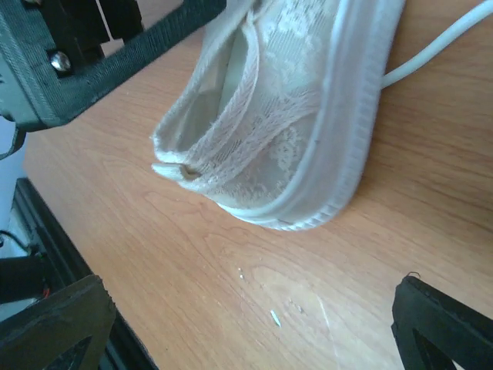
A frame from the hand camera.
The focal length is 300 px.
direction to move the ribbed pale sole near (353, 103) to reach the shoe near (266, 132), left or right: left
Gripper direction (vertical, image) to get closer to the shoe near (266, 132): up.
